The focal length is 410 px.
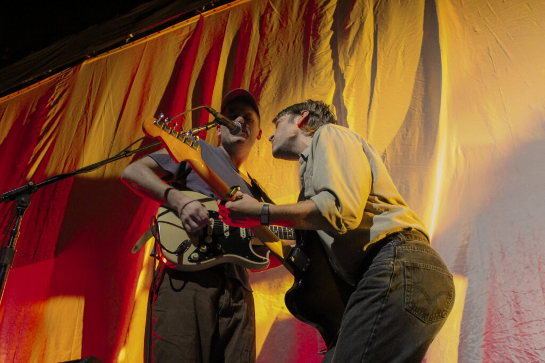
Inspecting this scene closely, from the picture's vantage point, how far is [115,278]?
2539 millimetres

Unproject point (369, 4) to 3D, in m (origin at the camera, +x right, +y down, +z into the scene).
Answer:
(0.66, -1.21, 2.81)

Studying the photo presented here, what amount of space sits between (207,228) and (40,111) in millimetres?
2725

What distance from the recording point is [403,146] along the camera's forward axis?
232cm

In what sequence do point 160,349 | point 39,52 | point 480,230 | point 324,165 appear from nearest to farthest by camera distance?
1. point 324,165
2. point 160,349
3. point 480,230
4. point 39,52

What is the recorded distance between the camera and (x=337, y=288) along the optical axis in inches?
58.7

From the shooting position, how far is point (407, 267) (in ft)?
3.90

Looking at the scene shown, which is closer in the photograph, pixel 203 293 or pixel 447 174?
pixel 203 293

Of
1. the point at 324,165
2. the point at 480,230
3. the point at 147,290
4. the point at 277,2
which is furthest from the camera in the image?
the point at 277,2

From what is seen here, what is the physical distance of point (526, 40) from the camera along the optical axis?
7.56 ft

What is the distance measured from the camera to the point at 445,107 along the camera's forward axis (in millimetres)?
2328

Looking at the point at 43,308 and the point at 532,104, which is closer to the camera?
the point at 532,104

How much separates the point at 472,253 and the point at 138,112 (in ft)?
8.11

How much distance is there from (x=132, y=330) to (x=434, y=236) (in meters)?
1.76

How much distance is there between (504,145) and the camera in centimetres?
211

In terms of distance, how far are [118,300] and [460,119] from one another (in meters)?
2.24

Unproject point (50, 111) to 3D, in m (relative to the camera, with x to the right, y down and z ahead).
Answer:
(-1.95, -0.62, 3.61)

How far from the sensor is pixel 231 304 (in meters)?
1.74

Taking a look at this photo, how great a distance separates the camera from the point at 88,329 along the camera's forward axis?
2.45 metres

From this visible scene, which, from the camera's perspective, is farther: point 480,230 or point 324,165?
point 480,230

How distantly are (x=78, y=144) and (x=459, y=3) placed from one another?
2.92 metres

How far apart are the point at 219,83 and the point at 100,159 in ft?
3.45

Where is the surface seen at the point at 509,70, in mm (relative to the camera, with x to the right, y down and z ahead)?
(1311, -612, 2271)
